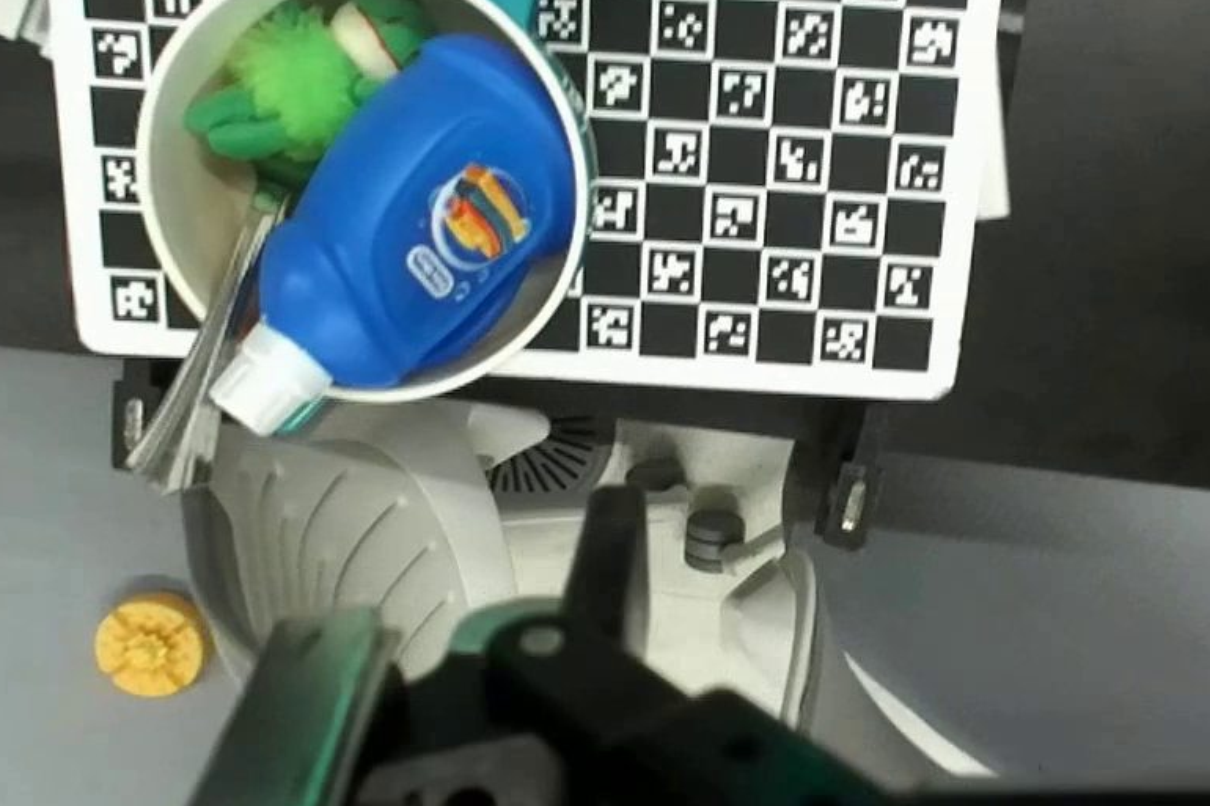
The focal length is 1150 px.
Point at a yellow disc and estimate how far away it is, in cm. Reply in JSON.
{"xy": [151, 646], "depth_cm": 81.3}
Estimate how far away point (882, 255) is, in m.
0.421
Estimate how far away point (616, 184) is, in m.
0.412
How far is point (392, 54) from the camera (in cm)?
36.3
